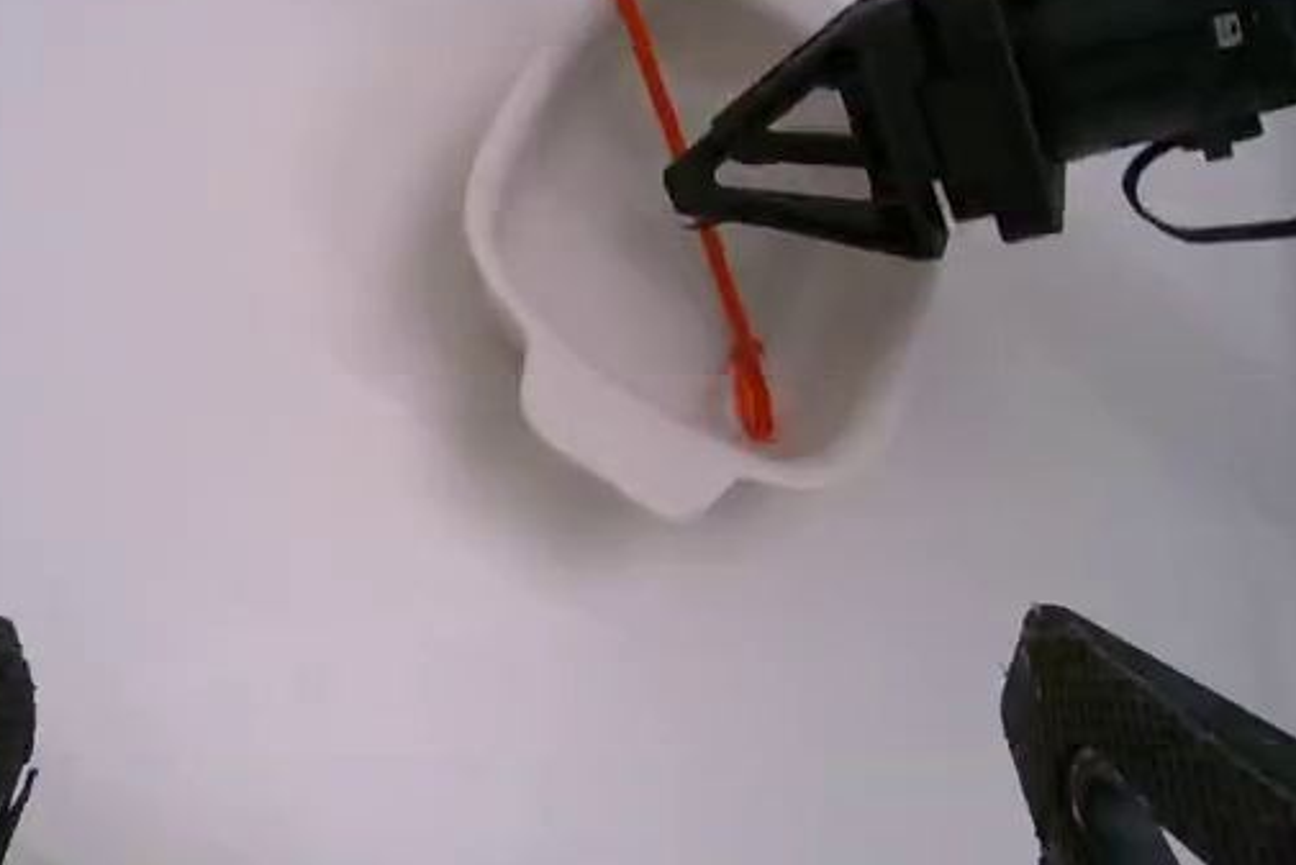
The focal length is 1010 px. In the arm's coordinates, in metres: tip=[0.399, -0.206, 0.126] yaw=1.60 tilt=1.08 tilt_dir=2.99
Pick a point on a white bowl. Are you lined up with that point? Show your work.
White bowl: at (594, 273)
Spot straight below the gripper: (292, 840)
Gap right in the picture ≈ 0.078 m
Gap up in the picture ≈ 0.168 m
Picture right, in the arm's axes = (cos(yaw), sin(yaw)) = (cos(1.60), sin(1.60)) = (-0.029, 1.000)
Picture up, in the arm's axes = (-sin(yaw), cos(yaw)) = (-1.000, -0.029)
Move = gap right * picture right + gap up * picture up = 0.078 * (-0.029, 1.000) + 0.168 * (-1.000, -0.029) = (-0.170, 0.073) m
Goal = tip + move = (0.399, -0.206) + (-0.170, 0.073) = (0.229, -0.133) m
Distance to move = sqrt((-0.170)^2 + 0.073^2) = 0.185 m
Lined up (within 0.02 m)? 0.185 >= 0.02, so no
